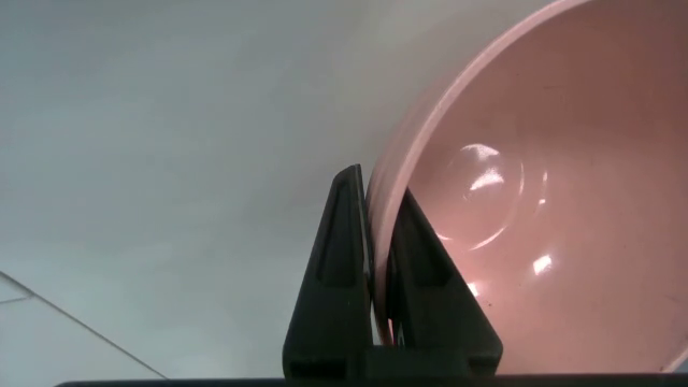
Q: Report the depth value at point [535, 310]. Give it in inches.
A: 5.7 inches
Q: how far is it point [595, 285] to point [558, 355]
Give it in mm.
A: 33 millimeters
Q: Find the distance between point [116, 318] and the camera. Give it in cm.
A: 26.3 centimeters
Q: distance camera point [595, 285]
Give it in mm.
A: 142 millimeters
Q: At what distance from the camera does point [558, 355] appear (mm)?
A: 135 millimeters
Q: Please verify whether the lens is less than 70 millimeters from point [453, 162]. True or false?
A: False
